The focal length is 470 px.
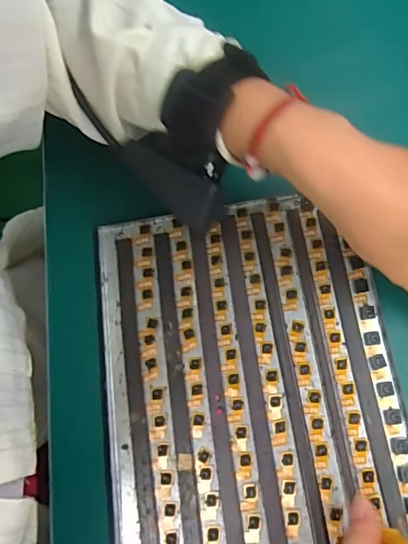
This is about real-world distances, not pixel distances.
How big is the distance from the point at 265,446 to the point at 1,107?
0.245 metres

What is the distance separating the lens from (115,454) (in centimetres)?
31.5

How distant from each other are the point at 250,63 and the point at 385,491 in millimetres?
257

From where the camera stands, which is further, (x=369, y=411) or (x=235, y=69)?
(x=369, y=411)

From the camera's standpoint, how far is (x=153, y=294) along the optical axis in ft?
1.086

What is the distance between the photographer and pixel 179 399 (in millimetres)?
314

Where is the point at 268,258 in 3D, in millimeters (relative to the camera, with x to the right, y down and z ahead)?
(46, -10, 322)

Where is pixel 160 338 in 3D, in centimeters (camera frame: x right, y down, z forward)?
(-2.6, 4.2, 32.4)

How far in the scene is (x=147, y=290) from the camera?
13.05 inches

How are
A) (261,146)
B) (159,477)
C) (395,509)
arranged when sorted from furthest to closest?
(159,477) > (395,509) > (261,146)

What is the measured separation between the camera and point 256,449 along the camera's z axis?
300mm

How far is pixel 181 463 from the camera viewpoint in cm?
30.5

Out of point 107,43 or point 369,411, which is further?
point 369,411

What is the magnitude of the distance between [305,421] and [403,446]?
0.060m

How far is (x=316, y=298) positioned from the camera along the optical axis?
0.310m

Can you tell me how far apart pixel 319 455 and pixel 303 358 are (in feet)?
0.187

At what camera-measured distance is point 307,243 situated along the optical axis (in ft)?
1.050

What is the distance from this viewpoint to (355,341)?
302mm

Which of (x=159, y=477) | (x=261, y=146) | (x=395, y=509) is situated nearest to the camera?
(x=261, y=146)

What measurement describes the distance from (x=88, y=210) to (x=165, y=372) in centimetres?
13.4

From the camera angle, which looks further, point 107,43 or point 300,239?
point 300,239

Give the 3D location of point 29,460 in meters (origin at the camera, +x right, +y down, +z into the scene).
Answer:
(-0.085, 0.093, 0.265)
